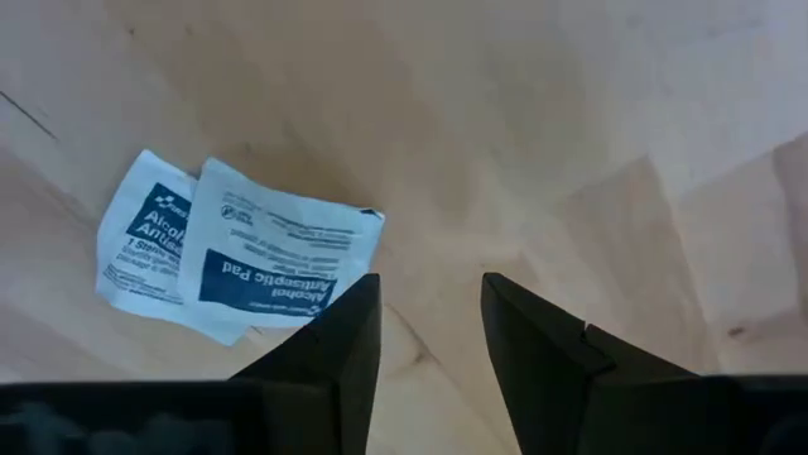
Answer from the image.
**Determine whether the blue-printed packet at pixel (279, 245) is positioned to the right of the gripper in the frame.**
no

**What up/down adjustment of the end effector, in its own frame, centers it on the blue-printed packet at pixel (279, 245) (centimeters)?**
0.8 centimeters up

